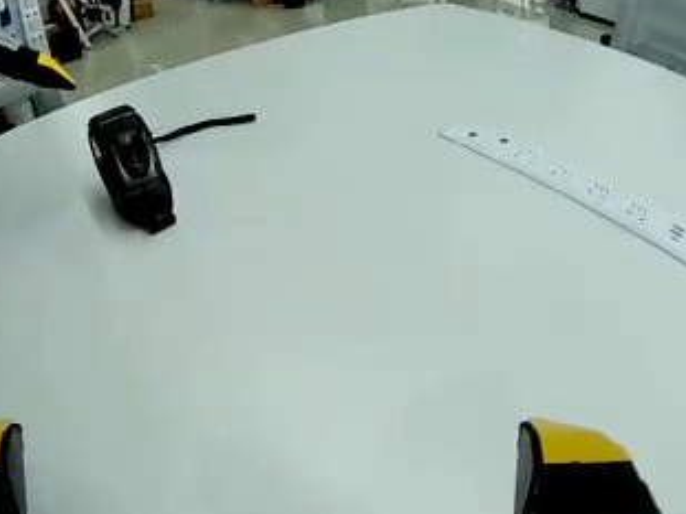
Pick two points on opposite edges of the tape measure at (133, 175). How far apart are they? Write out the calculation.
Physical span: about 10.2 cm
Edges: (109, 111), (153, 229)
Span in the image = sqrt((153 - 109)^2 + (229 - 111)^2) = 126 px
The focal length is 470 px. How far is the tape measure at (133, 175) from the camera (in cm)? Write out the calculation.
Distance from the camera = focal length * physical span / span in the image = 470 * 10.2 / 126 = 38.0 cm
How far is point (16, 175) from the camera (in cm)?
48.5
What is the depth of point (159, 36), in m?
3.95
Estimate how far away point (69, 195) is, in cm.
43.2
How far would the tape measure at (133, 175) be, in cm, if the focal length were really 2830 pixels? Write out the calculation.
Distance from the camera = focal length * physical span / span in the image = 2830 * 10.2 / 126 = 229.1 cm
